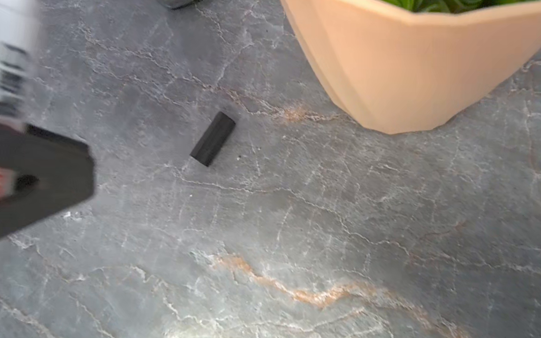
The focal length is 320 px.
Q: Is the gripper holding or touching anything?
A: Nothing that can be seen
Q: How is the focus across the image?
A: The surface is fairly clear, but the gripper part at the left edge is blurry.
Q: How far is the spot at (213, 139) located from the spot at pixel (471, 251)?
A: About 17.8cm apart.
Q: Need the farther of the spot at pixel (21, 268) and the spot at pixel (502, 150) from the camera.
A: The spot at pixel (21, 268).
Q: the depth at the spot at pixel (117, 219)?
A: About 23.5cm.
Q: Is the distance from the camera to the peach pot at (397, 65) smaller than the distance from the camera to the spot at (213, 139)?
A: yep
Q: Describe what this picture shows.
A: A grey, marble-like surface with pale and rusty veins holds a small black cylindrical piece and a peach faceted pot with green leaves, while a blurry dark gripper part juts in from the left.
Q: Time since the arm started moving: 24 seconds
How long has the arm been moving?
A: 24 seconds
